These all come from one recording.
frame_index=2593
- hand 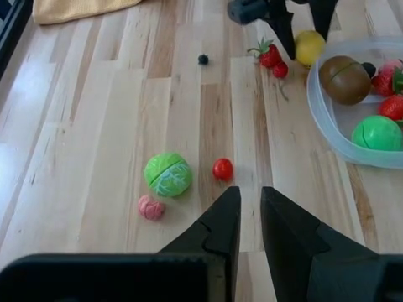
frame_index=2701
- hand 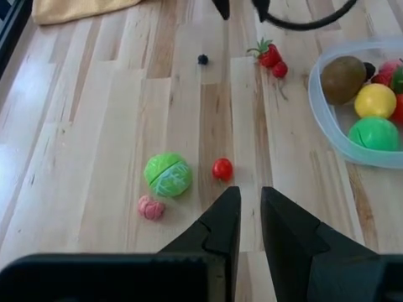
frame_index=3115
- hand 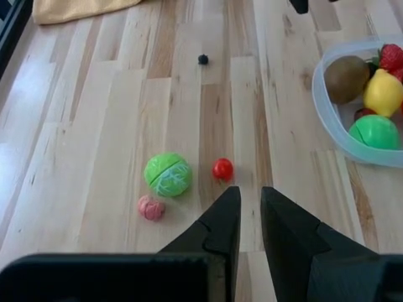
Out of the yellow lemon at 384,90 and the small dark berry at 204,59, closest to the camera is the yellow lemon.
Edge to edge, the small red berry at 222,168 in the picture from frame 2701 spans two centimetres.
